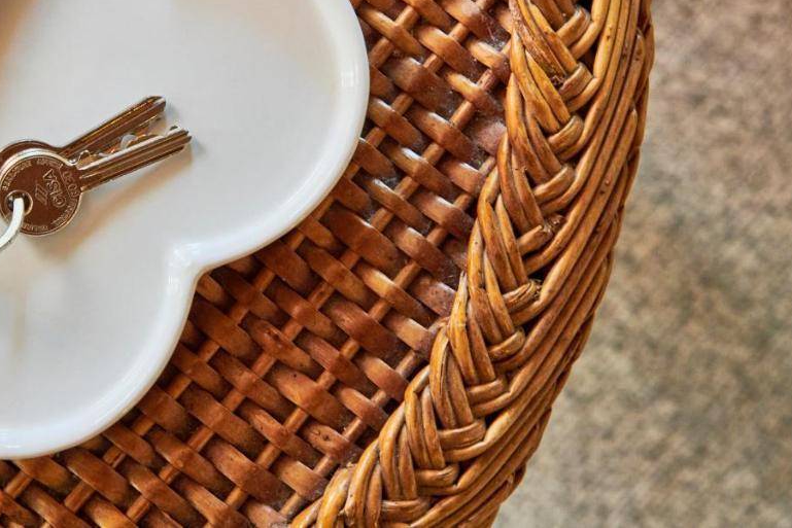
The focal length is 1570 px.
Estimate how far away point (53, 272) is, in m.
0.410
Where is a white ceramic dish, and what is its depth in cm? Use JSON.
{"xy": [13, 76], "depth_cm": 41.2}
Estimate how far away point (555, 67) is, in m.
0.401
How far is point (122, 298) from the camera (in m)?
0.410
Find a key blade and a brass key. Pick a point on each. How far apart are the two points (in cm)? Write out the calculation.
Key blade: at (133, 157), depth ~ 40.4 cm
Brass key: at (76, 166), depth ~ 40.3 cm
Gap in the image plane ~ 1.5 cm
Depth gap = 40.4 - 40.3 = 0.1 cm
Distance = sqrt(gap in the image plane**2 + depth gap**2) = sqrt(1.5**2 + 0.1**2) = 1.5 cm
